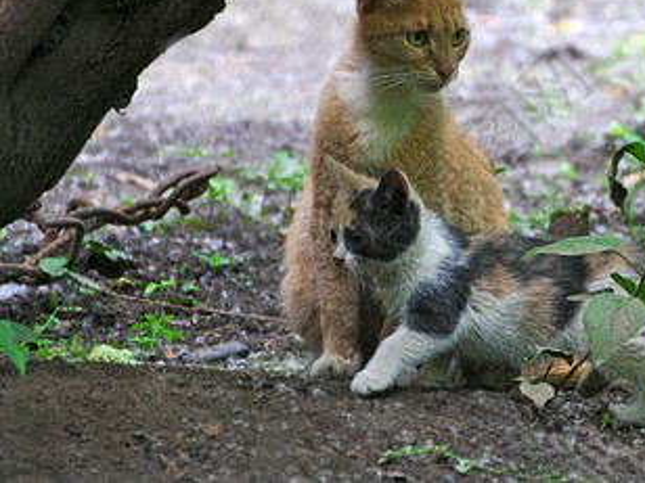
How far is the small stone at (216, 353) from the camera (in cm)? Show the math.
Opposite edges: (183, 357), (248, 347)
Physical size ≈ 22.7 cm
Apparent size = √((248 - 183)² + (357 - 347)²) = 66 px
Focal length ≈ 2260 px
Distance from the camera = focal length × physical size / apparent size = 2260 × 22.7 / 66 = 777.3 cm
